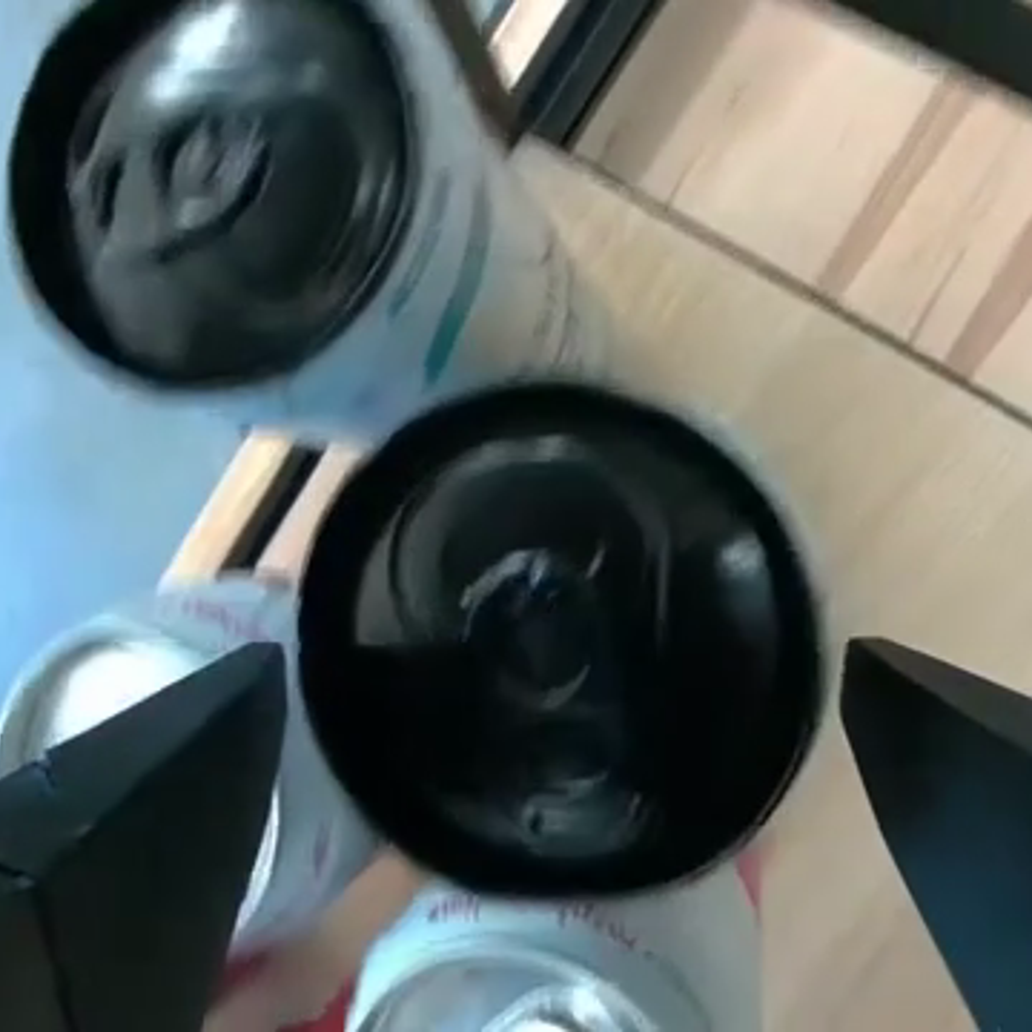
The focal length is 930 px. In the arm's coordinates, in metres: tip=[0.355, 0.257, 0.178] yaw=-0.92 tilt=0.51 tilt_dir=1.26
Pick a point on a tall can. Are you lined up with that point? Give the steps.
Tall can: at (293, 253)
Going straight down, the gripper lands at: (585, 681)
Gap right in the picture ≈ -0.026 m
Gap up in the picture ≈ 0.048 m
Picture right, in the arm's axes = (cos(yaw), sin(yaw)) = (cos(-0.92), sin(-0.92)) = (0.606, -0.796)
Picture up, in the arm's axes = (-sin(yaw), cos(yaw)) = (0.796, 0.606)
Move = gap right × picture right + gap up × picture up = -0.026 × (0.606, -0.796) + 0.048 × (0.796, 0.606) = (0.022, 0.050) m
Goal = tip + move = (0.355, 0.257) + (0.022, 0.050) = (0.377, 0.307) m
Length of the move = √(0.022² + 0.050²) = 0.055 m
Lined up (within 0.02 m)? 0.055 ≥ 0.02, so no
